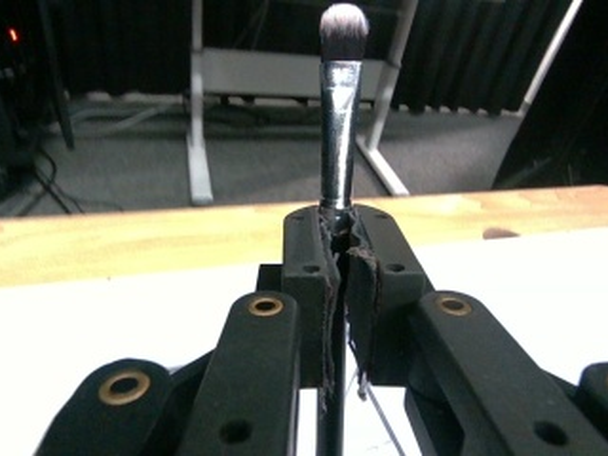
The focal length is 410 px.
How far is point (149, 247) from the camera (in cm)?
32.2
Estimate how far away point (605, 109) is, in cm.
122.0
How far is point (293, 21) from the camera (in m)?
1.753
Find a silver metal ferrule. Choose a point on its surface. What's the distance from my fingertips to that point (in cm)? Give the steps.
Where the fingertips would meet: pixel (331, 255), depth ~ 11.4 cm
Silver metal ferrule: pixel (339, 71), depth ~ 9.3 cm
Forward = object depth - fingertip depth = 9.3 - 11.4 = -2.1 cm
Right of the fingertips ~ 0.0 cm
Down from the fingertips ~ -4.3 cm
Total distance = sqrt(forward**2 + right**2 + down**2) = sqrt((-2.1)**2 + 0.0**2 + (-4.3)**2) = 4.8 cm
